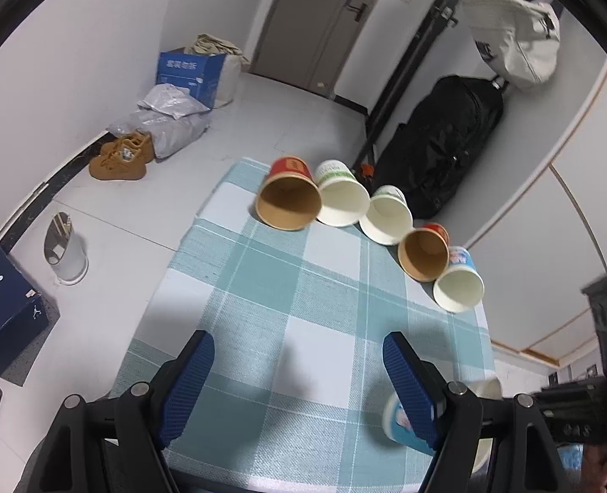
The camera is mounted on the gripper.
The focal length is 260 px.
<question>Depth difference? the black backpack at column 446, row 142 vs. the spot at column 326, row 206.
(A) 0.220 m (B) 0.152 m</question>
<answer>B</answer>
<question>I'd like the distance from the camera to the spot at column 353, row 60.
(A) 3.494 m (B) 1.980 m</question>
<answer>B</answer>
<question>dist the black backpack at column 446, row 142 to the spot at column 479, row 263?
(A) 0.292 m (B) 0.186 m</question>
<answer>A</answer>
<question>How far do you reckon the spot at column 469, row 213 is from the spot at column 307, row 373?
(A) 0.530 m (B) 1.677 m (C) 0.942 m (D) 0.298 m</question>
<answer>A</answer>
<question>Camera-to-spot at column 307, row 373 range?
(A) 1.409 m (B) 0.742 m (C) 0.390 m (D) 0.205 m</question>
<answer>D</answer>
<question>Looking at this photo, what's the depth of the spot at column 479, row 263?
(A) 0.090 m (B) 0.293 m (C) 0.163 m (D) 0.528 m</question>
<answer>D</answer>
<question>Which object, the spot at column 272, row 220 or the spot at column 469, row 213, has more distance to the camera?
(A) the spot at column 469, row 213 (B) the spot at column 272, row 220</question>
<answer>A</answer>
